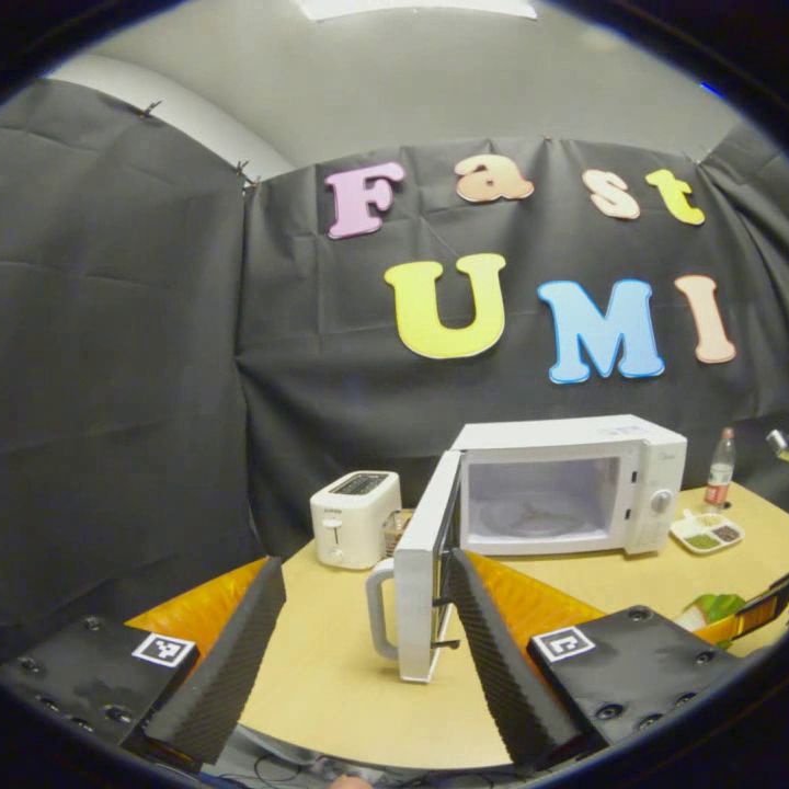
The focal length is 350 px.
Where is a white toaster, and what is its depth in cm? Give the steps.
Pixel: (356, 502)
Edges: (312, 520), (385, 520)
Size in pixels = 385 - 312 = 73 px
True size ≈ 14.0 cm
Depth = focal length * true size / size in pixels = 350 * 14.0 / 73 = 67.1 cm
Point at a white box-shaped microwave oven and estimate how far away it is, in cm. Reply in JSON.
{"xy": [609, 467], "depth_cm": 53.4}
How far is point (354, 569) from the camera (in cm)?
62.9
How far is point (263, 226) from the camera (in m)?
1.104
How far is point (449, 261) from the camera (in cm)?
93.3
